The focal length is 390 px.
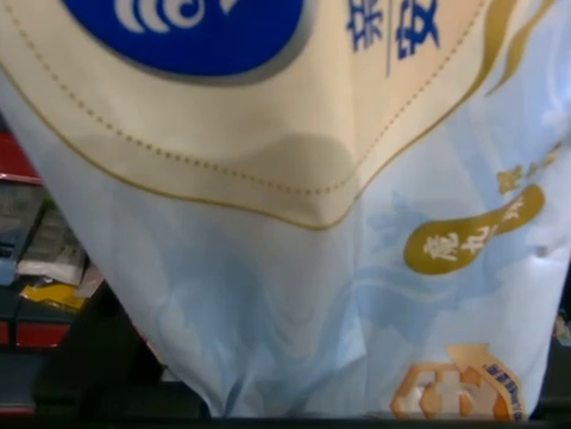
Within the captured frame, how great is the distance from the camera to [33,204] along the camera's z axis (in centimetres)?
69.0

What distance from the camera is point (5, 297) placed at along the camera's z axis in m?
0.616

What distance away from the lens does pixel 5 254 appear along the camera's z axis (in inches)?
24.25

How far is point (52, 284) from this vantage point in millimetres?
641

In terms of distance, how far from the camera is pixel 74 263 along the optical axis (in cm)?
65.0

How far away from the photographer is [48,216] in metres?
0.686

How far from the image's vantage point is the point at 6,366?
873mm

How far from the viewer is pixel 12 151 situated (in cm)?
31.6

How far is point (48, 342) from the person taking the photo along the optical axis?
62.7cm
